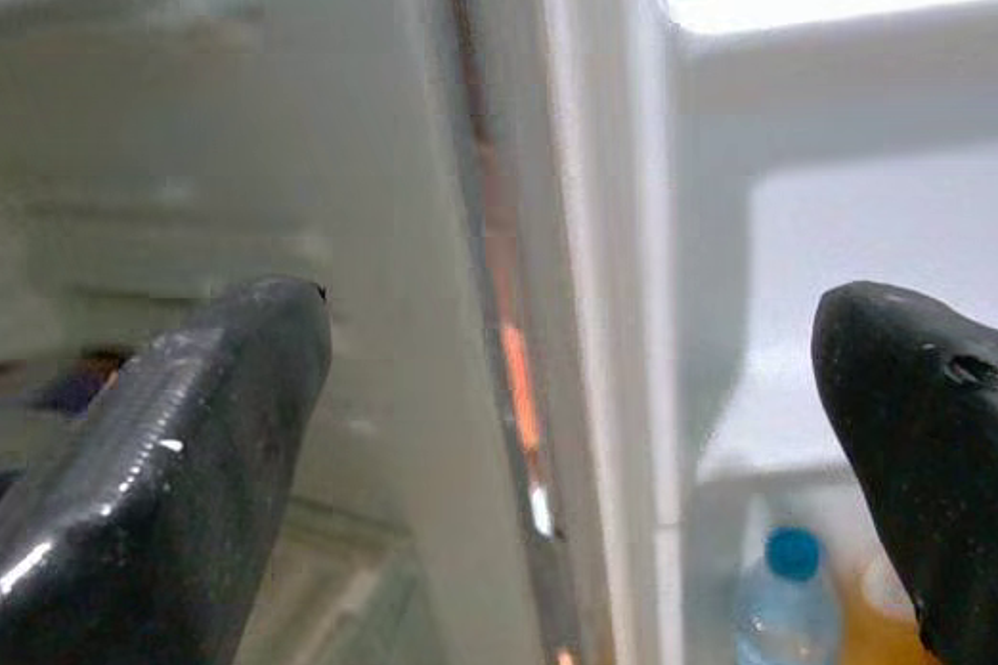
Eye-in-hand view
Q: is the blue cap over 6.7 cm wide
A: Nope
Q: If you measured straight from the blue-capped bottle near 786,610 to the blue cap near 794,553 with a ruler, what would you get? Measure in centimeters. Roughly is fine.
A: 3 cm
